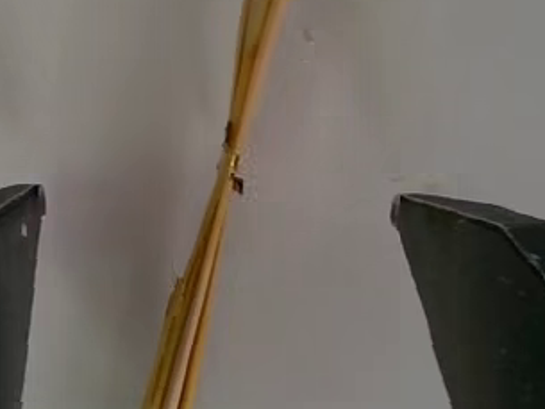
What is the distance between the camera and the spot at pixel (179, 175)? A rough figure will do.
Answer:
12 cm.
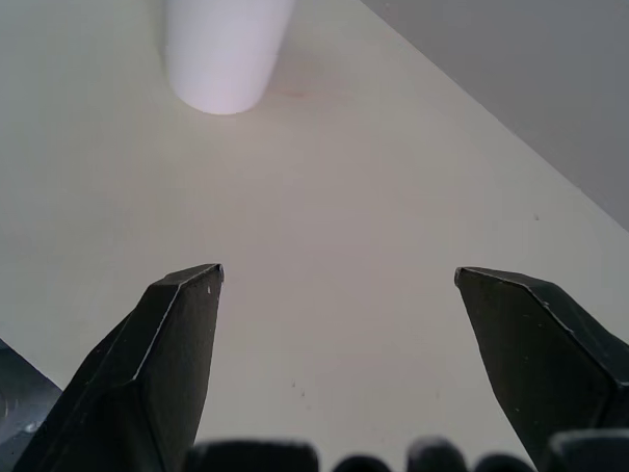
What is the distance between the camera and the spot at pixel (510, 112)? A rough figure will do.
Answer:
45 cm.
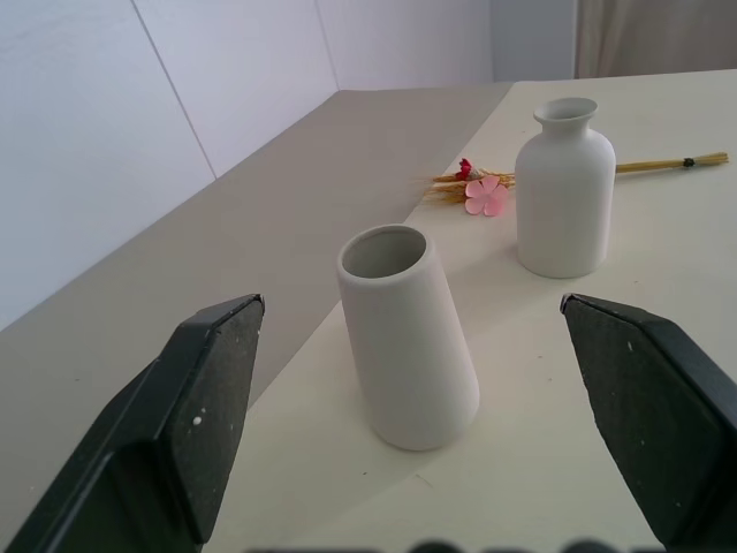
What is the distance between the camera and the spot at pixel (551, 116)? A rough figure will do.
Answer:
35 cm.
